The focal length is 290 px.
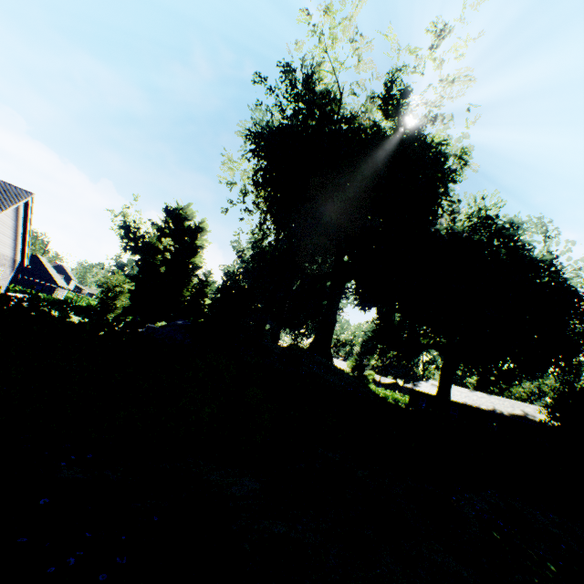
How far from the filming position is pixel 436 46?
47.9ft

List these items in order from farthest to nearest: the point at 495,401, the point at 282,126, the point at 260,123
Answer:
the point at 495,401 > the point at 260,123 > the point at 282,126

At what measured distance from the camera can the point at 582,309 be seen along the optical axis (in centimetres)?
2758

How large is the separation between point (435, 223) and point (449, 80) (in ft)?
45.0

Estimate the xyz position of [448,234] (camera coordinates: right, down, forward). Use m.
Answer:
(16.39, -6.07, 30.58)

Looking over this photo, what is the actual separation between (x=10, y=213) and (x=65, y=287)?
169ft

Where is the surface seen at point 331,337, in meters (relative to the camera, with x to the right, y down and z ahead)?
(4.46, 5.07, 32.78)

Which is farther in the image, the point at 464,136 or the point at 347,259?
the point at 347,259

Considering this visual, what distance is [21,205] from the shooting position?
64.2 feet

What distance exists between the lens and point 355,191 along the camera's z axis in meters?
24.8

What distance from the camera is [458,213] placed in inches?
1122

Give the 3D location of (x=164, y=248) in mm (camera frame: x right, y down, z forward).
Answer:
(-21184, -7213, 48594)

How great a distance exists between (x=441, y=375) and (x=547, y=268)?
644 inches

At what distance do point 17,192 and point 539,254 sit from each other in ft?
140

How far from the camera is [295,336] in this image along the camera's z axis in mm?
66062

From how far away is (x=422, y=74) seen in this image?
15.4 metres

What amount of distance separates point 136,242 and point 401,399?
71440 mm

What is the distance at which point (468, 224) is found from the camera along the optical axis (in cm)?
2978

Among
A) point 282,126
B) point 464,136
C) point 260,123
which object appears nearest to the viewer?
point 282,126

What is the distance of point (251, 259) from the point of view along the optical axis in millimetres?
59281

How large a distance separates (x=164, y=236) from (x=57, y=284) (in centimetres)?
2555

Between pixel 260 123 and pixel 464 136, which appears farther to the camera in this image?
pixel 464 136
